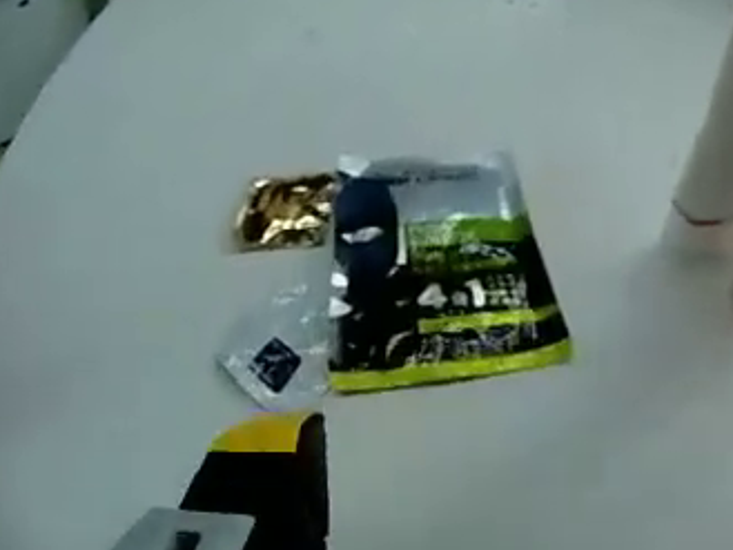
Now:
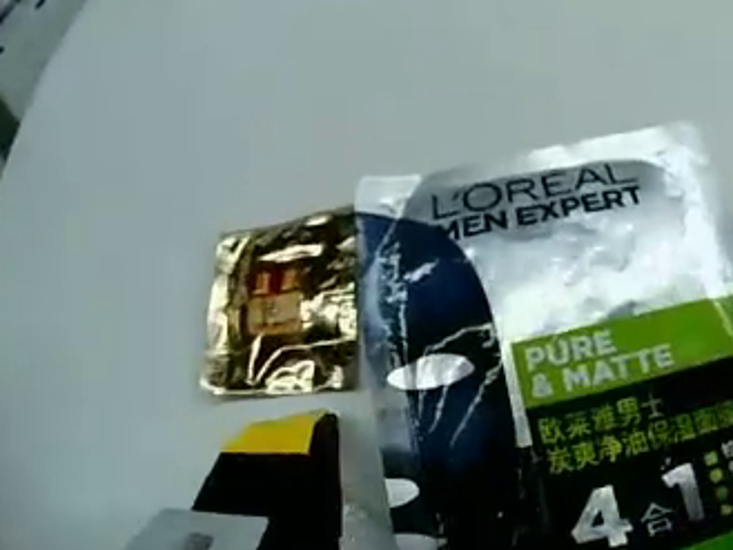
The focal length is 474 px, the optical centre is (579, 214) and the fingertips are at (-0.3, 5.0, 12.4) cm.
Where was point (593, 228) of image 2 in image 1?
[451, 186]
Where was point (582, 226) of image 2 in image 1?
[446, 185]
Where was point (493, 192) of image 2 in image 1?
[405, 169]
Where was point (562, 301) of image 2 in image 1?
[431, 213]
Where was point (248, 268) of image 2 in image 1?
[269, 194]
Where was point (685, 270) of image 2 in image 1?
[490, 205]
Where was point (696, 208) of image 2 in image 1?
[501, 183]
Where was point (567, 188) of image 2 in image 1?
[441, 171]
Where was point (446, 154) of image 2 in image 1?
[383, 151]
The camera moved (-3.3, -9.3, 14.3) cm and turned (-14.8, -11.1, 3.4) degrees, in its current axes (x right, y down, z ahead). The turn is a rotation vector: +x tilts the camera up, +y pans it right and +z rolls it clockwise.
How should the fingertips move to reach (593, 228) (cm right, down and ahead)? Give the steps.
Match in image 1: (451, 186)
Lens distortion: small
Corrected for the turn = (451, 186) rotated by (14.8, 11.1, -3.4) degrees = (537, 66)
Disparity in y = 66 - 228 = -162 px
Pixels from centre = 66 - 214 = -148 px
Depth = (focal length * move down - pixels from centre * move ahead) / disparity = (474 * (-9.3) - (-148) * 14.3) / (-162) = (-4408.2 - (-2116.4)) / (-162) = -2291.8 / (-162) = 14.1 cm
Right of the camera = (x - centre x) * depth / focal length = (593 - 579) * 14.1 / 474 = 0.4 cm
Down from the camera = (y - centre y) * depth / focal length = (228 - 214) * 14.1 / 474 = 0.4 cm
From the fingertips = (right, down, depth) - fingertips = (0.4, 0.4, 14.1) - (-0.3, 5.0, 12.4) = (0.7, -4.6, 1.7) cm
Would the fingertips close on that exact spot? no
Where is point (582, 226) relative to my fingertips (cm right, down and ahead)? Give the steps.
Match in image 1: (446, 185)
Lens distortion: small
Corrected for the turn = (446, 185) rotated by (14.8, 11.1, -3.4) degrees = (532, 66)
Disparity in y = 66 - 226 = -160 px
Pixels from centre = 66 - 214 = -148 px
Depth = (focal length * move down - pixels from centre * move ahead) / disparity = (474 * (-9.3) - (-148) * 14.3) / (-160) = (-4408.2 - (-2116.4)) / (-160) = -2291.8 / (-160) = 14.3 cm
Right of the camera = (x - centre x) * depth / focal length = (582 - 579) * 14.3 / 474 = 0.1 cm
Down from the camera = (y - centre y) * depth / focal length = (226 - 214) * 14.3 / 474 = 0.4 cm
From the fingertips = (right, down, depth) - fingertips = (0.1, 0.4, 14.3) - (-0.3, 5.0, 12.4) = (0.4, -4.6, 1.9) cm
Would the fingertips close on that exact spot? no
